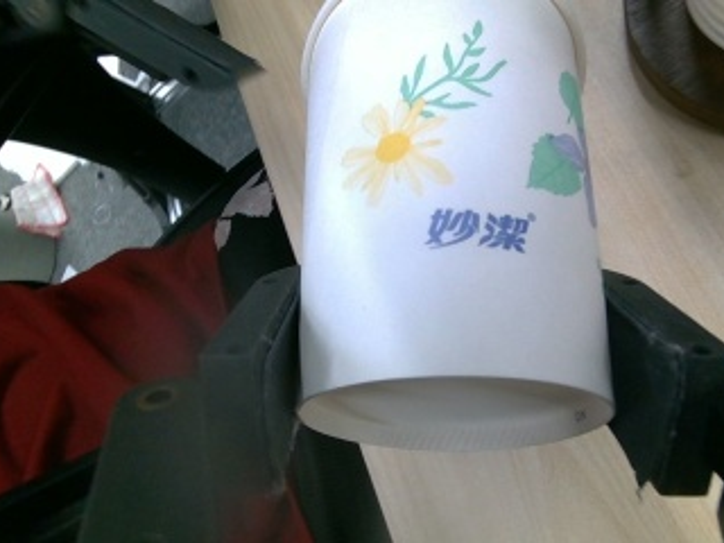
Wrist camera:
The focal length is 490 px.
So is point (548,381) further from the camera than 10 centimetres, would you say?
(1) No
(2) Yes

1

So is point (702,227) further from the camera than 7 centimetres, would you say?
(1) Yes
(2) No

1

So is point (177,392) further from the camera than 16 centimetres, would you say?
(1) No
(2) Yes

1

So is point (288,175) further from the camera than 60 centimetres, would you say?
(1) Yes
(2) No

2

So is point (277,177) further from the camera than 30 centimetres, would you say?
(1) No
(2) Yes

1

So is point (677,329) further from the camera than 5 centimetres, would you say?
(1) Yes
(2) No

1

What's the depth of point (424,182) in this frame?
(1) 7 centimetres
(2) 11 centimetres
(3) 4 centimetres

1

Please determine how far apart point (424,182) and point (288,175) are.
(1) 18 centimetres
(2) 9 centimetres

1

